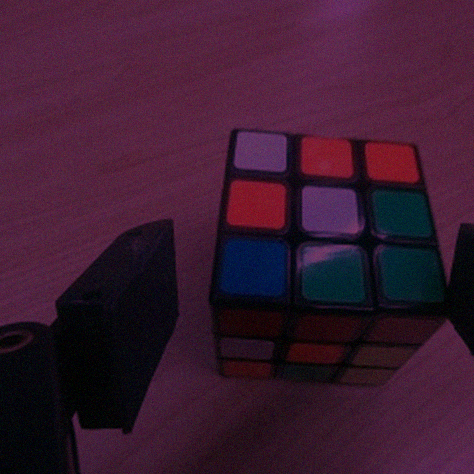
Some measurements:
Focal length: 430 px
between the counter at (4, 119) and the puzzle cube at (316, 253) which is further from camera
The counter
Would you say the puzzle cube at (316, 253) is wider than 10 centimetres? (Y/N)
N
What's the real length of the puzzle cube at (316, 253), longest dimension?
Roughly 7.3 centimetres
